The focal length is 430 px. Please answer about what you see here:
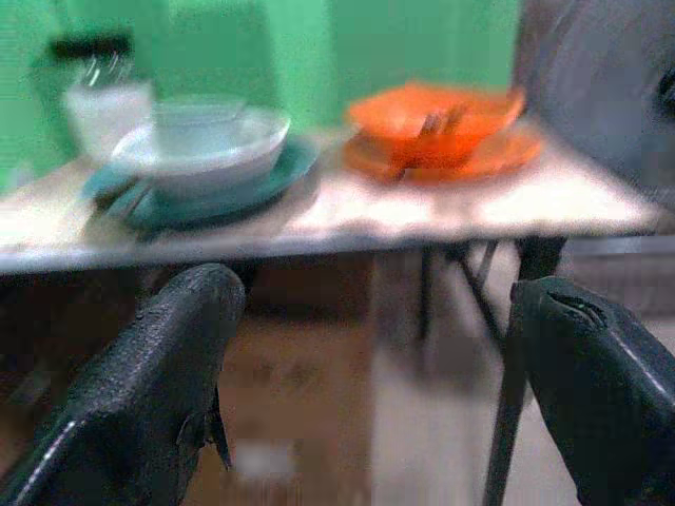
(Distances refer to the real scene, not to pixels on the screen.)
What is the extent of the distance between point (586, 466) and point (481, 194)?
39.2cm

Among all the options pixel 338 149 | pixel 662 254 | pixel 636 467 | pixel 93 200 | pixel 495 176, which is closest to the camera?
pixel 636 467

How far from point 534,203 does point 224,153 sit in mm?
301

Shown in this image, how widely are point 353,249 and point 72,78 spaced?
456 millimetres

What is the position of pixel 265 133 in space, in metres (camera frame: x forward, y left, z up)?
(0.453, 0.076, 0.127)

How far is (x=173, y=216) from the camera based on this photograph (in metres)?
0.37

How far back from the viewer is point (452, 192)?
1.443 feet

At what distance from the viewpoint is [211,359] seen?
0.08 m

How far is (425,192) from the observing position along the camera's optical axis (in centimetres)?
44.3

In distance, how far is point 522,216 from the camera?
1.290 ft

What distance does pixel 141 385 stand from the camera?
0.198 feet

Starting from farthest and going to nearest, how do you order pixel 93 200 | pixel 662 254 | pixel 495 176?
pixel 662 254 → pixel 495 176 → pixel 93 200

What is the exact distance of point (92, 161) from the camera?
1.885ft

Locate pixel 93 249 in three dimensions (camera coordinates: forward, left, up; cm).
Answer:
(37.8, 21.5, 0.3)

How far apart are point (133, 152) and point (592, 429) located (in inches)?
16.45

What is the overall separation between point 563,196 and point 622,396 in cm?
41.4

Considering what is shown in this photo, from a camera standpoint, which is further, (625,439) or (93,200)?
(93,200)

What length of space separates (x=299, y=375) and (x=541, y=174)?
0.42 m

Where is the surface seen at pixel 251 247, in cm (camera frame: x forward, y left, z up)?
(37.5, 7.5, 0.5)

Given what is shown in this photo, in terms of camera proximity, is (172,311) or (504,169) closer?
(172,311)

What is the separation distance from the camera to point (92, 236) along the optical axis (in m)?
0.39

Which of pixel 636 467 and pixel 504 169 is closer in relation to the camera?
pixel 636 467

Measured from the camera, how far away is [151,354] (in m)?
0.06
